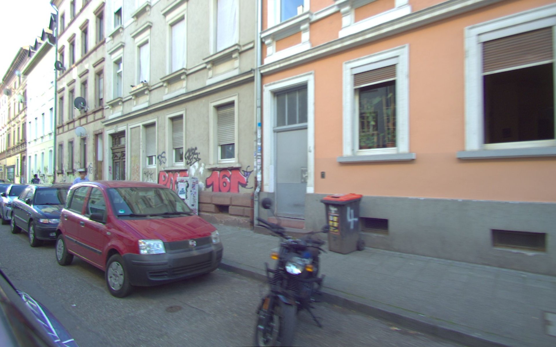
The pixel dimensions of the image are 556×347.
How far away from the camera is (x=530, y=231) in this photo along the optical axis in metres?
4.32

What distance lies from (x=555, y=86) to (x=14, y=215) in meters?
15.4

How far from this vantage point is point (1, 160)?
40.5 m

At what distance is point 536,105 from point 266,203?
7901mm

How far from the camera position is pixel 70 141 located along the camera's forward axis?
19.0m

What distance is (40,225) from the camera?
643 cm

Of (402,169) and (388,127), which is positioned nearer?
(402,169)

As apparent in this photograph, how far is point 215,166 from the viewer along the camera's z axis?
349 inches

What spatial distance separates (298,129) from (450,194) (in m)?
3.58

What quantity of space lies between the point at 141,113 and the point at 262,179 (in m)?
7.56

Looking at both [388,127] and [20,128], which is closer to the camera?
[388,127]

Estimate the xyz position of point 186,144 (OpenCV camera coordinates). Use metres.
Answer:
(-3.06, -0.97, 10.10)

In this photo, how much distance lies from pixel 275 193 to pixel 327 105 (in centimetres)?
258

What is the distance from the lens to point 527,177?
427cm

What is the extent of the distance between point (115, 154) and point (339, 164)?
497 inches

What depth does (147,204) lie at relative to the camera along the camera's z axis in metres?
5.62

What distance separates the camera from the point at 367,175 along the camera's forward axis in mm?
5817

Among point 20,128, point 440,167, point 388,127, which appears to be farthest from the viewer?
point 20,128

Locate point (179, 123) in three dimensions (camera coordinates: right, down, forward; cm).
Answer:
(-347, -174, 1066)

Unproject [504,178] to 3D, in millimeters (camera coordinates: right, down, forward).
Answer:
(3530, 92, 4414)

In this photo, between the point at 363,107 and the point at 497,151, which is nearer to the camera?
the point at 497,151

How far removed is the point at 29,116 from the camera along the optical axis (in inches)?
1106

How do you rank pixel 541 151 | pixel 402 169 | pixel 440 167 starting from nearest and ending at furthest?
pixel 541 151
pixel 440 167
pixel 402 169
